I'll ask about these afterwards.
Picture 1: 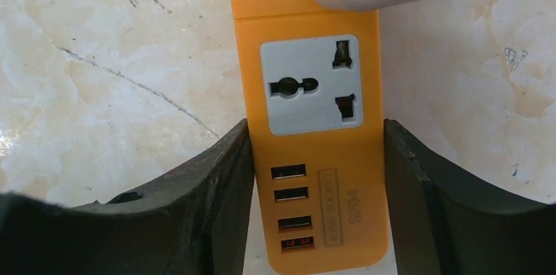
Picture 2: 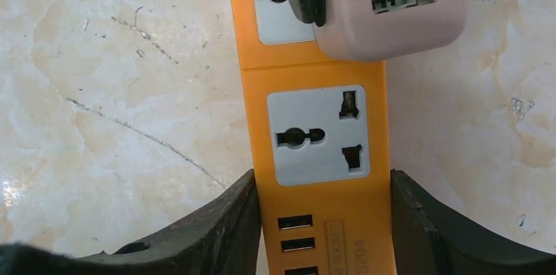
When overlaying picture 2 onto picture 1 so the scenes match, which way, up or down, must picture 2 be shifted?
up
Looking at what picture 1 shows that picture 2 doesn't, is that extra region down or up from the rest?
down
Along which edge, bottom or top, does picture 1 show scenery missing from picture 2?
bottom
